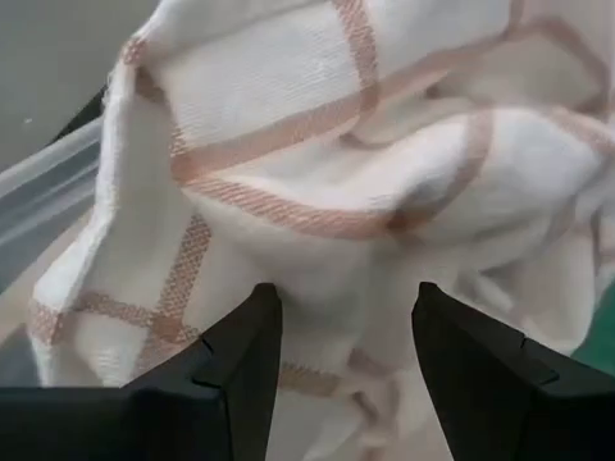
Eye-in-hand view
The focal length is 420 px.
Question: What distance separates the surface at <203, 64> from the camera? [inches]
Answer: about 4.0 inches

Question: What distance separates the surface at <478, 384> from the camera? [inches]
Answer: about 2.8 inches

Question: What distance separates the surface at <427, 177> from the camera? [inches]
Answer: about 3.9 inches

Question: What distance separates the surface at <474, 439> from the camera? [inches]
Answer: about 2.9 inches

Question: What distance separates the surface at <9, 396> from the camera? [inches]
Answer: about 1.4 inches

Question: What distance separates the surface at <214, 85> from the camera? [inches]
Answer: about 4.0 inches

